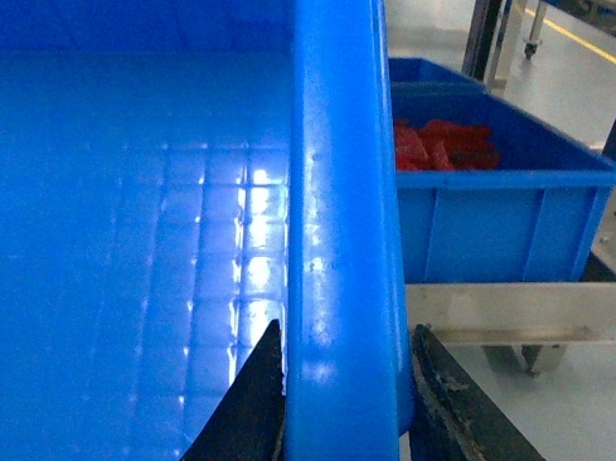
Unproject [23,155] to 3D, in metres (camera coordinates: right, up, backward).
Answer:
(-0.152, 0.040, -0.265)

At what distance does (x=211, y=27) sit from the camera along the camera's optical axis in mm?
268

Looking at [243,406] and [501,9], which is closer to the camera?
[243,406]

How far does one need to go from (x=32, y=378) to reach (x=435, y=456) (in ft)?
0.669

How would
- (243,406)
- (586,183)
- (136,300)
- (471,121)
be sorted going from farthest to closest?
(471,121), (586,183), (136,300), (243,406)

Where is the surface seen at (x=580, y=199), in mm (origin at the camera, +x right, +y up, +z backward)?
(355, 41, -669)

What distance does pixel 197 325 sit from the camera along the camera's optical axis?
0.754 ft

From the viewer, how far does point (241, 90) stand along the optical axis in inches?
10.67

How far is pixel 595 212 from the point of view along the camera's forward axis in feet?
2.209

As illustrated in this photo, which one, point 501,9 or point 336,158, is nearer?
point 336,158

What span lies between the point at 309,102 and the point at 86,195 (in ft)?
0.646

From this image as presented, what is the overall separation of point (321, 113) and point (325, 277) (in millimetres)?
31

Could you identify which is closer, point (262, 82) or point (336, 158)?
point (336, 158)

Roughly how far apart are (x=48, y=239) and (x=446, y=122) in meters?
0.865

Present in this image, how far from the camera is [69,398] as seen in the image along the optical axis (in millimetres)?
216

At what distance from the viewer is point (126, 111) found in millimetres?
271

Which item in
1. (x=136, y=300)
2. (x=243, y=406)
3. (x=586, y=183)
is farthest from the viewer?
(x=586, y=183)

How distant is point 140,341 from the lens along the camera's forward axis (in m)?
0.226

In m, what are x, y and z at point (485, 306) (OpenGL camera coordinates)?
(0.236, -0.101, -0.684)

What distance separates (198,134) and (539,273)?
59.1 centimetres

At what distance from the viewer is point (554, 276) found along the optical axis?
2.374ft

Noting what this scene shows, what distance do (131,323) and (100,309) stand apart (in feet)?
0.056

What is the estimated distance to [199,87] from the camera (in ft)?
0.896
